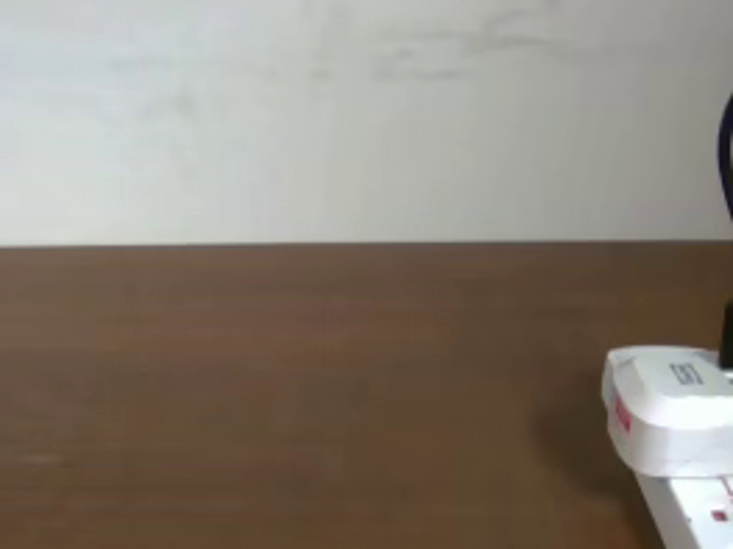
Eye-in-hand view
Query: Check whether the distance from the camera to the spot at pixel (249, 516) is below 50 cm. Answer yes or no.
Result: yes
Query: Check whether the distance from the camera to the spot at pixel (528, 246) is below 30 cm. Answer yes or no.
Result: no
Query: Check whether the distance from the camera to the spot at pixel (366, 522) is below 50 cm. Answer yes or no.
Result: yes
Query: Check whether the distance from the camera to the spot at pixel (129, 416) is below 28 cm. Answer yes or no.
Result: no
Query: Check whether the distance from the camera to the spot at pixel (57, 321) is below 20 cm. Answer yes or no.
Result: no
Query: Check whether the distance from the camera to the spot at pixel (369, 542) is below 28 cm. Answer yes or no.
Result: no
